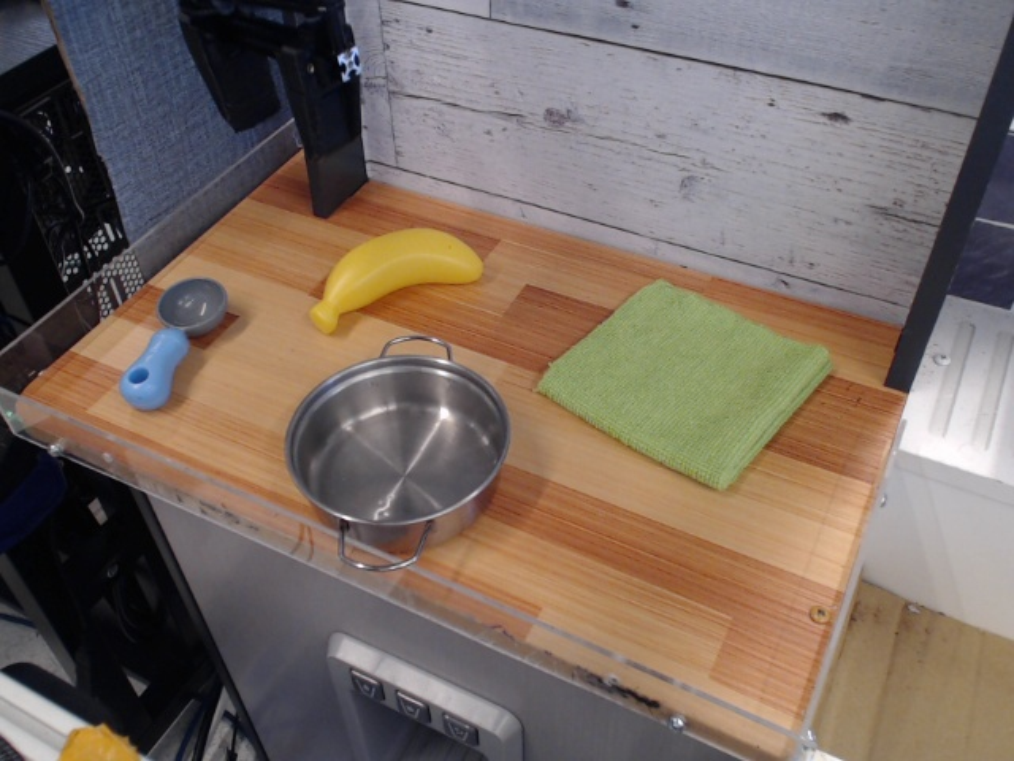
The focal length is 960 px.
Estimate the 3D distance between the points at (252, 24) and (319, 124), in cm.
5.1
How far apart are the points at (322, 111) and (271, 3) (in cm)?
4.5
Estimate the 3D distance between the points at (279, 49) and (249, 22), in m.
0.023
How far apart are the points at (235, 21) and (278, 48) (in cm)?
2.9
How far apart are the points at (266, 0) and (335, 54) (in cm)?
3.1
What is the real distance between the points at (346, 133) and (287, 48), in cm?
4.8
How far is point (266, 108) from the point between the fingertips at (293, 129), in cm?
2.6
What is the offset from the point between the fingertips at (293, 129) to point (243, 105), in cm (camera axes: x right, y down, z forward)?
-2.3, -1.2, 0.6
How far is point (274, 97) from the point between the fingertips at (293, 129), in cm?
2.8
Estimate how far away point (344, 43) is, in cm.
35.4
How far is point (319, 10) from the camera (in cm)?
33.9
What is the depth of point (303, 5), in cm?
34.3
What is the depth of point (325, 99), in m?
0.379
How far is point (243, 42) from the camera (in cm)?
38.7
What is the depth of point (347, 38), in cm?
36.5
